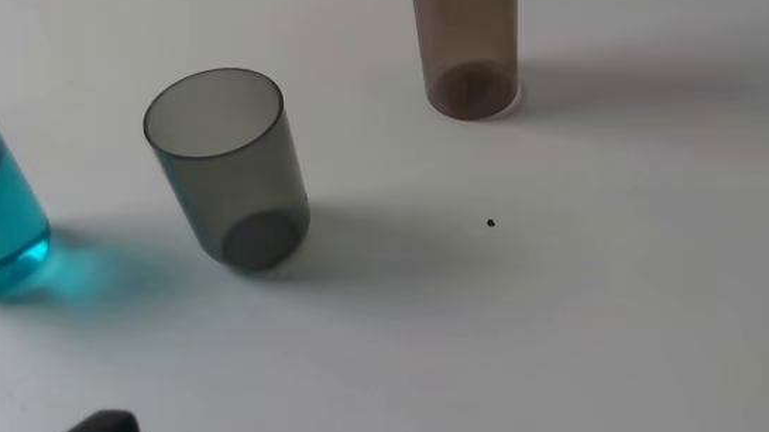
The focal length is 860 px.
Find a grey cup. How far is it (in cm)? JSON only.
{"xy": [233, 167], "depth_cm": 36.8}
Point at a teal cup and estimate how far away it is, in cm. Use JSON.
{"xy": [10, 232], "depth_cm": 40.9}
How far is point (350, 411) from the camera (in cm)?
35.8
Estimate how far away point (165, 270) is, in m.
0.422
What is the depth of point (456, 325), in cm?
38.7
